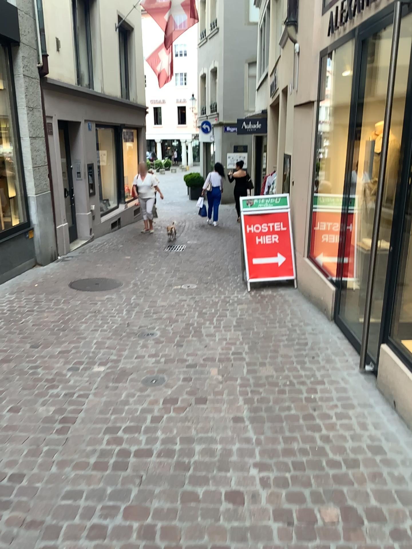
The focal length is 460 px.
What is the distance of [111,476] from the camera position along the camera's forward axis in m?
2.33

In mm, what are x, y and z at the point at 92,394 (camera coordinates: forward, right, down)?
(3158, -777, 869)

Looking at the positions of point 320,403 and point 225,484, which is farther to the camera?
point 320,403

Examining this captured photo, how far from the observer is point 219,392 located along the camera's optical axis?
3.14m

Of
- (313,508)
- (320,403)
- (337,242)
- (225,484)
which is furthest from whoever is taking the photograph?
(337,242)

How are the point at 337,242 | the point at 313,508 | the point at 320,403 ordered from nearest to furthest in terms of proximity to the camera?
the point at 313,508
the point at 320,403
the point at 337,242

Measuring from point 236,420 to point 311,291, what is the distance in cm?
244

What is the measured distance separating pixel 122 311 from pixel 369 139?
296cm

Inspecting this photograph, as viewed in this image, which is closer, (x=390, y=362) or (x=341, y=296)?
(x=390, y=362)

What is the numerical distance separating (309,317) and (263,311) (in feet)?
1.56

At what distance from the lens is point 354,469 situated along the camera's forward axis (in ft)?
7.67

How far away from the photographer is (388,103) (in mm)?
2863

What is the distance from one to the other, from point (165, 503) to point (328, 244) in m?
2.95

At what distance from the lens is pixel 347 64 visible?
3.81 m

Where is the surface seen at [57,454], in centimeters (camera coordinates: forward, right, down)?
(251, -81, 102)

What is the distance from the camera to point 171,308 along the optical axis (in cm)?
489

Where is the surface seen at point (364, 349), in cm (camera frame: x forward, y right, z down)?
(334, 116, 59)

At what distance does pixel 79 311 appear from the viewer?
4.86 metres

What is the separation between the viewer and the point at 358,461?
2.40 meters

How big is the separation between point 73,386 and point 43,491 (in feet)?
3.58

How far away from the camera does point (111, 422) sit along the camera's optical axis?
2.82 m

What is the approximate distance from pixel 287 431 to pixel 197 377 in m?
0.89

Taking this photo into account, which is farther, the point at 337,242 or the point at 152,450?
the point at 337,242
